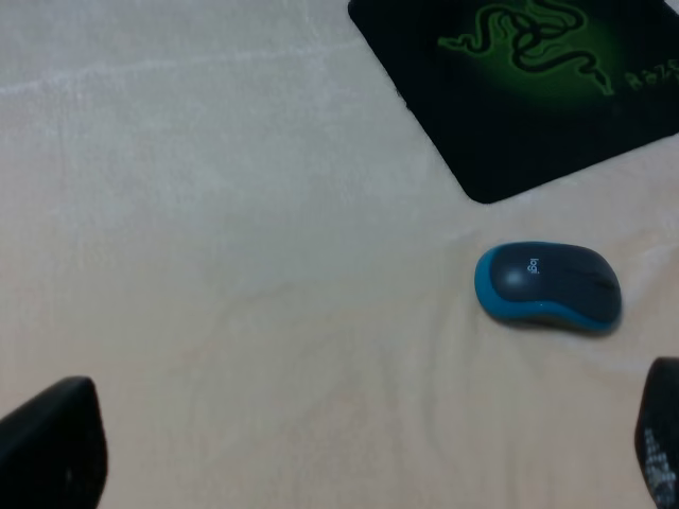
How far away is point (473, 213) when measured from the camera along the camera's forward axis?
0.475 meters

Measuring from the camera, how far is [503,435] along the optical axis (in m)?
0.396

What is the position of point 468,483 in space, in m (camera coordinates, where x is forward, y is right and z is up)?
(0.382, 0.073, -0.132)

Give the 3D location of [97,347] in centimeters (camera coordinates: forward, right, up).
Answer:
(41.1, -15.7, -5.6)

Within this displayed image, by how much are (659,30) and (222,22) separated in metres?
0.389

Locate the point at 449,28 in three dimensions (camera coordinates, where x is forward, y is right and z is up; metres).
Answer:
(0.571, 0.092, 0.203)

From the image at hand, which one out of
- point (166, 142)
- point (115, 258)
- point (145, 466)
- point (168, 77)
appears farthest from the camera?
point (168, 77)

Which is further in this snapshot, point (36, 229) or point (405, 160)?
point (405, 160)

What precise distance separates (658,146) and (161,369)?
41.0cm

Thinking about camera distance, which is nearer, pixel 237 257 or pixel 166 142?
pixel 237 257

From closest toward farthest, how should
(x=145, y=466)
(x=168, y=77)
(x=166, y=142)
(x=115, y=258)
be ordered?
(x=145, y=466)
(x=115, y=258)
(x=166, y=142)
(x=168, y=77)

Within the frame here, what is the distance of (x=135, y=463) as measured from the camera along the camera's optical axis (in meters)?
0.101

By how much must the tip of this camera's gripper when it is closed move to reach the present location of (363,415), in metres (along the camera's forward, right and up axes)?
(0.274, 0.008, -0.067)

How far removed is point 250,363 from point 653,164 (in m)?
0.344

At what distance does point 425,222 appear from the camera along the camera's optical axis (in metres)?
0.469

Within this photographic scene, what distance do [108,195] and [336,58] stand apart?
22.0 cm

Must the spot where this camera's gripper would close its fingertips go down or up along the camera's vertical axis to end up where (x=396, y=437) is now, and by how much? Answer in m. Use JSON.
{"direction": "down", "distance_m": 0.079}

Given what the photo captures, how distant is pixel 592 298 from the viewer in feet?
1.359

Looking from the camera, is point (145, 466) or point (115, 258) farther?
point (115, 258)

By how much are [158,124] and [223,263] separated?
0.449ft

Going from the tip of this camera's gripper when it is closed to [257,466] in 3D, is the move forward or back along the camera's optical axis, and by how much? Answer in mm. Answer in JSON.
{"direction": "forward", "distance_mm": 257}

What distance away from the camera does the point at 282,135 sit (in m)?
0.504

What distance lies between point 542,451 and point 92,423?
34.5cm

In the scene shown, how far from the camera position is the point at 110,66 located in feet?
1.746

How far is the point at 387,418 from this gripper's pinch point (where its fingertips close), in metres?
0.283

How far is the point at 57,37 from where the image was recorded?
0.546 meters

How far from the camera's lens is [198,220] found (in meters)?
0.461
